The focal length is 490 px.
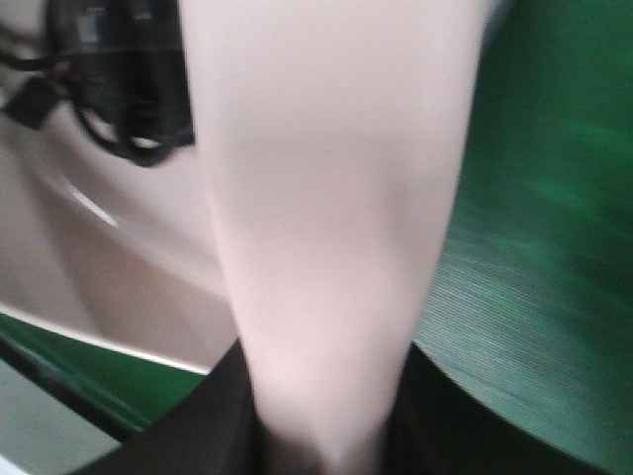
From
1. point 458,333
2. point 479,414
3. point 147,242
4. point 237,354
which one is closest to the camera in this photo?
point 479,414

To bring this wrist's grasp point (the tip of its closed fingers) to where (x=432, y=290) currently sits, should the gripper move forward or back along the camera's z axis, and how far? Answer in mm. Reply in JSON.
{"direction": "forward", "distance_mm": 77}

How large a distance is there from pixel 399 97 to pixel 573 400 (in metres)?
0.174

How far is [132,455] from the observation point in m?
0.064

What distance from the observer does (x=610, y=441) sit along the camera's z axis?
0.649 feet

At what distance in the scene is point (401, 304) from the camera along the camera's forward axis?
0.083 metres

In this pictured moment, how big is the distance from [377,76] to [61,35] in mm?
158

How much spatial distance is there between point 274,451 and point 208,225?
162 mm

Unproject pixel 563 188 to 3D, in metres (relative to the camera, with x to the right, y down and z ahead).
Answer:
(0.086, -0.012, 0.173)

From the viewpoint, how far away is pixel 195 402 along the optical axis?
80 mm

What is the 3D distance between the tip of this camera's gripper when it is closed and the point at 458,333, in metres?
0.100

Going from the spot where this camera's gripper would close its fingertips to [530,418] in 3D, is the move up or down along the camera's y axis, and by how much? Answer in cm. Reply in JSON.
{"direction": "down", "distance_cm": 5.1}

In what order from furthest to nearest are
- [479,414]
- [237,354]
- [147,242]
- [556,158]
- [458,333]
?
[147,242] > [458,333] > [556,158] > [237,354] > [479,414]

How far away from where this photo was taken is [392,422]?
2.84 inches

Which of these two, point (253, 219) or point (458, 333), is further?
point (458, 333)

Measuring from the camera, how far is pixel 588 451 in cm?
20.2

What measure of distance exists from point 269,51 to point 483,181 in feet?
0.409

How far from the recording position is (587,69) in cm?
15.9

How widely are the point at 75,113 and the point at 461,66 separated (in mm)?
169

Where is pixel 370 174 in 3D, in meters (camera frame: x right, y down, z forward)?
(0.009, -0.008, 0.078)

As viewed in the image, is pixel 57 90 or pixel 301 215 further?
pixel 57 90

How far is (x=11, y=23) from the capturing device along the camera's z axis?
0.204 meters

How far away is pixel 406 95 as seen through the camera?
7.8 cm

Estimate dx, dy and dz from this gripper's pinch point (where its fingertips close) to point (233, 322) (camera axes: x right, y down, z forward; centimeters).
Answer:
(-3.6, 1.4, 9.3)

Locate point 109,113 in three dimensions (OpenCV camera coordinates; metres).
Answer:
(-0.077, -0.040, 0.182)

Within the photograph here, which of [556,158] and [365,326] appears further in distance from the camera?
[556,158]
